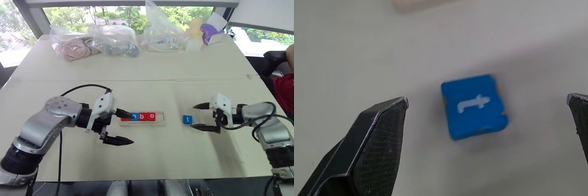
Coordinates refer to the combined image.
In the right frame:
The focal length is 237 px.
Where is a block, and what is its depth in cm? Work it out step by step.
Pixel: (474, 107)
Opposite edges: (468, 77), (480, 134)
Size in the image = √((480 - 468)² + (134 - 77)²) = 58 px
Actual size ≈ 3.1 cm
Depth = focal length · actual size / size in the image = 237 · 3.1 / 58 = 12.7 cm
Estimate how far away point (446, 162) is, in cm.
11.2
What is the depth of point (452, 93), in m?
0.125
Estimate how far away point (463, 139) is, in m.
0.119
